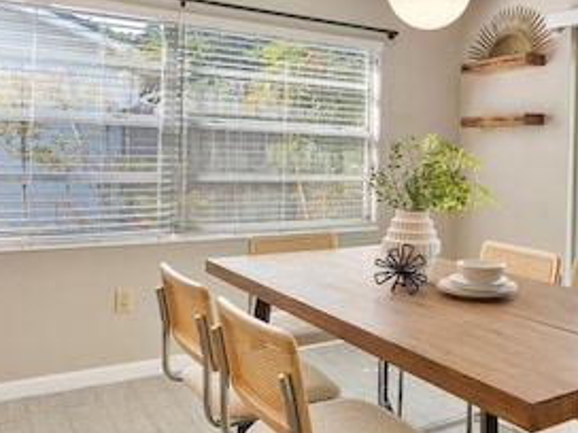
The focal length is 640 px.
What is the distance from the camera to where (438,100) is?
4335 mm

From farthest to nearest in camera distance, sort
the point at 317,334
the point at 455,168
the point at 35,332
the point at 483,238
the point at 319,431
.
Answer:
1. the point at 483,238
2. the point at 35,332
3. the point at 317,334
4. the point at 455,168
5. the point at 319,431

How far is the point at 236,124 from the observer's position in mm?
3788

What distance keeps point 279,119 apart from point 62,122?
1.14m

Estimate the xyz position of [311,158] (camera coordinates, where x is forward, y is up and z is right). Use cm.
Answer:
(401, 37, 16)

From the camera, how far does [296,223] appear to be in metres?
4.00

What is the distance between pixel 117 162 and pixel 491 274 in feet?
7.33

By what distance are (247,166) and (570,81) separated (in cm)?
200

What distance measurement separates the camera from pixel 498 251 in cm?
270

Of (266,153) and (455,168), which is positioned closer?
(455,168)

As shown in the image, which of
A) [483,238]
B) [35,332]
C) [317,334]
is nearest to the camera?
[317,334]

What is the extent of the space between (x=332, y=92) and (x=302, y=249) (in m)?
1.33

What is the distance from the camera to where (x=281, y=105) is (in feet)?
12.8

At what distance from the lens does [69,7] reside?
11.1 ft

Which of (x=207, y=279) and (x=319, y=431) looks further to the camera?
(x=207, y=279)

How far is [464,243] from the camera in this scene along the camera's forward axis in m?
4.43

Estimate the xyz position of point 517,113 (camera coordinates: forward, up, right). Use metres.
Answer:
(3.91, 0.67, 1.49)

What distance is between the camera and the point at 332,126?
404 cm

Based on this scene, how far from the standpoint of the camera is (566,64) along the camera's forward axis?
354 cm

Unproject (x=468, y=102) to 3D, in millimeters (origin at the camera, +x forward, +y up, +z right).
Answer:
(4341, 812, 1281)

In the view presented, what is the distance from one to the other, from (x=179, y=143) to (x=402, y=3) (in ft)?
6.18

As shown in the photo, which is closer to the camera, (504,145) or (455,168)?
(455,168)

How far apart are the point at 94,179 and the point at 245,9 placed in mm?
1241
